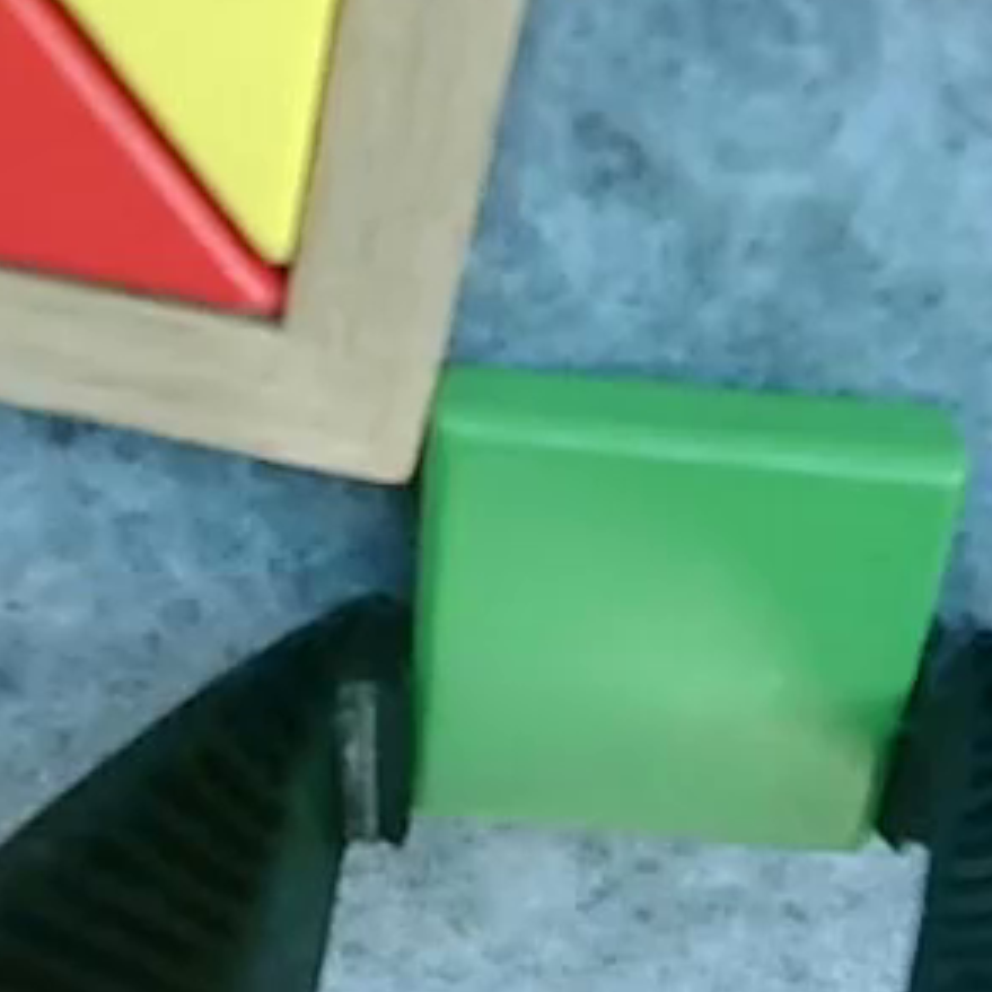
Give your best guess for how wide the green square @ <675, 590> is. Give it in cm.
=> 3.5
